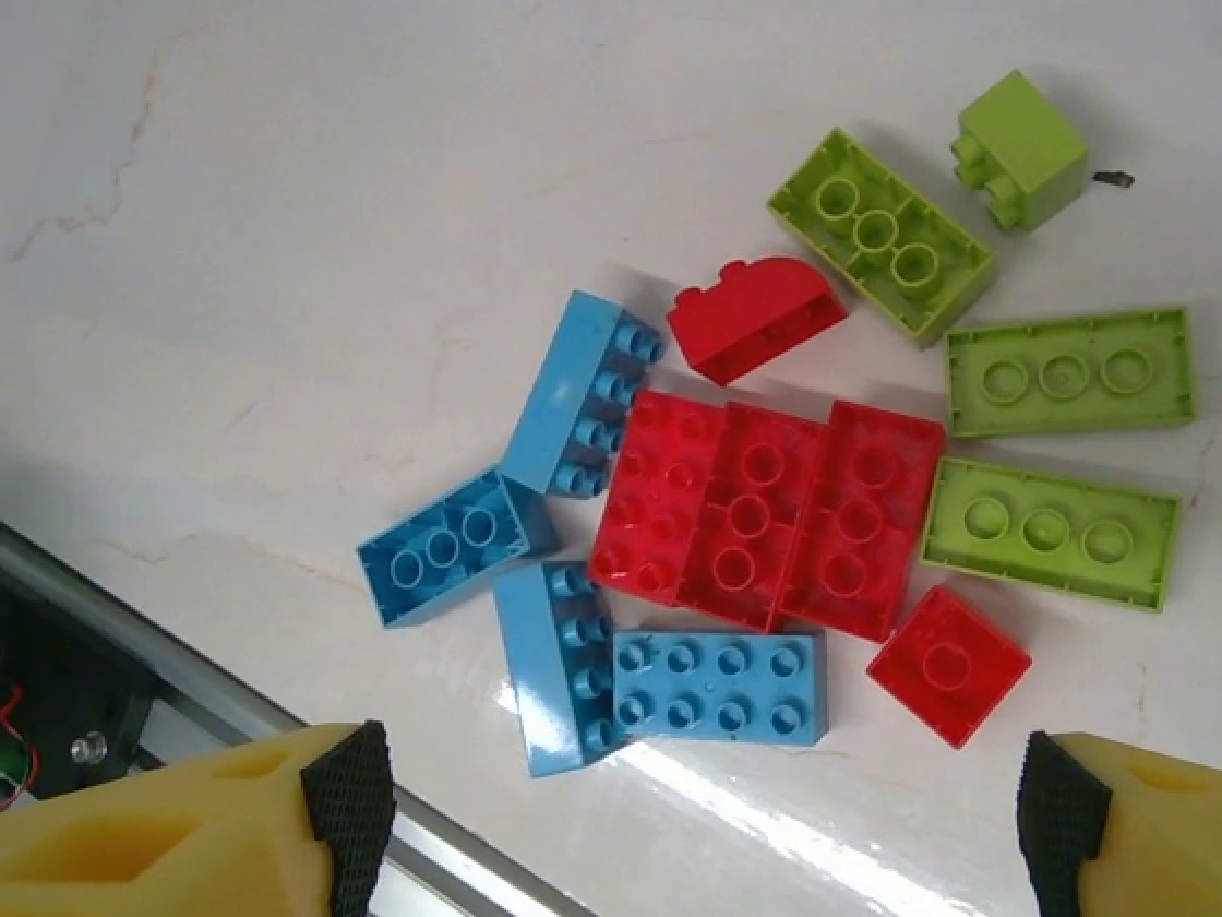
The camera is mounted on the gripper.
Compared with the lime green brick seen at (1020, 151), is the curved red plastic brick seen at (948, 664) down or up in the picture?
down

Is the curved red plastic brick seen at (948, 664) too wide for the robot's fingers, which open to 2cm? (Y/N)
Y

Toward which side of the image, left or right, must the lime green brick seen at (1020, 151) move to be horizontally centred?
left

